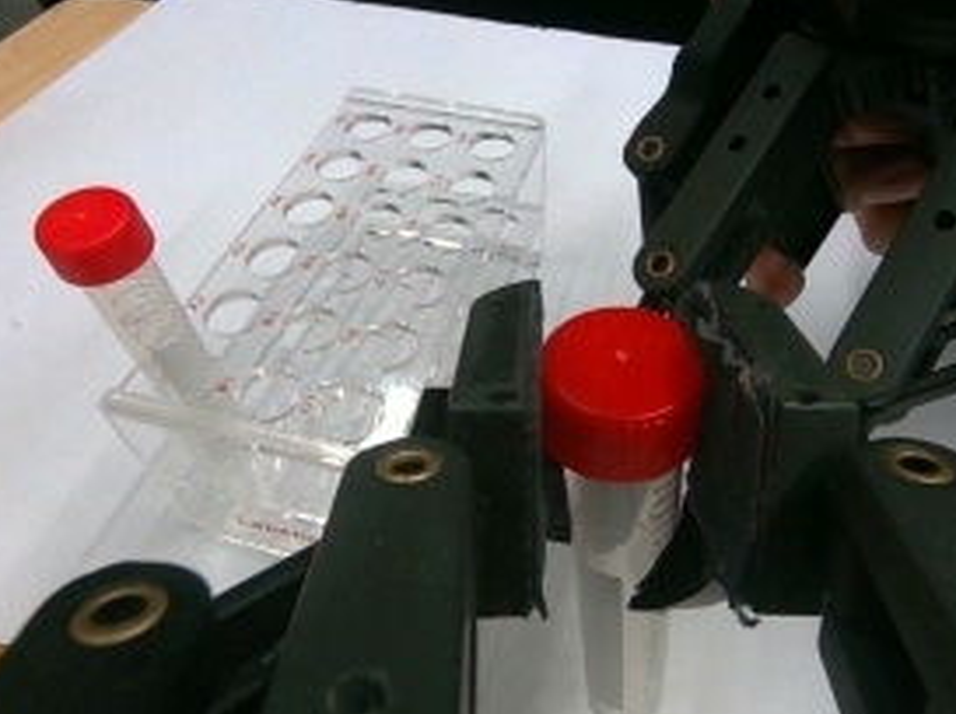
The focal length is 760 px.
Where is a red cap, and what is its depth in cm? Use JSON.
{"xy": [621, 362], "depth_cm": 8.1}
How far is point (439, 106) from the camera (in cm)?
28.8
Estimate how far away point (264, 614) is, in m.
0.067
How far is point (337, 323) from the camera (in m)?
0.219
